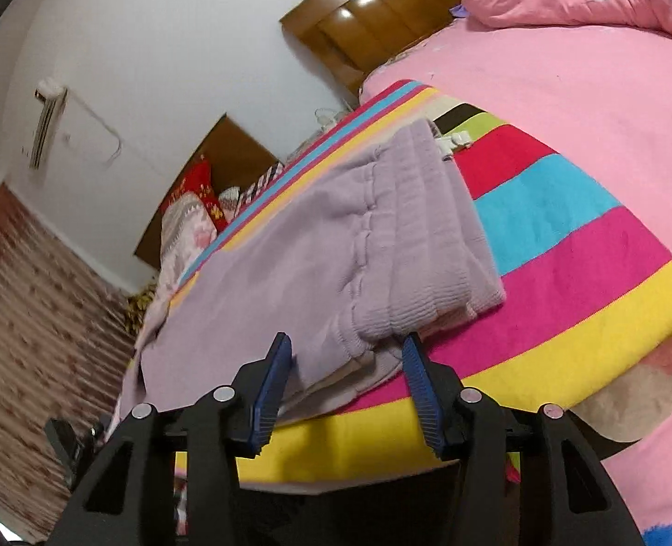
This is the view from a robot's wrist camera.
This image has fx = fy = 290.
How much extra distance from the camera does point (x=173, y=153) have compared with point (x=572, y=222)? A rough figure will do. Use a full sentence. From the camera, point (x=173, y=153) is more distant than point (x=572, y=222) by 1.5 meters.
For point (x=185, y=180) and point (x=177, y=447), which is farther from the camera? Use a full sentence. When point (x=185, y=180) and point (x=177, y=447) are compared by camera distance, the farther is point (x=185, y=180).
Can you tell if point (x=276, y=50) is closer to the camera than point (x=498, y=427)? no
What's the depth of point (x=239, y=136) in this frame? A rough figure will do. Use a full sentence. Point (x=239, y=136) sits 1.5 meters from the camera.
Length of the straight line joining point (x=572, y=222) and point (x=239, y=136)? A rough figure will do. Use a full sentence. distance from point (x=572, y=222) to point (x=239, y=136) is roughly 1.8 meters
